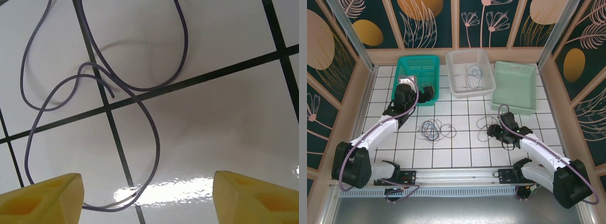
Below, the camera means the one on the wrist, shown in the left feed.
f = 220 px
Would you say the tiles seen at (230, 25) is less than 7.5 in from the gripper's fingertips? yes
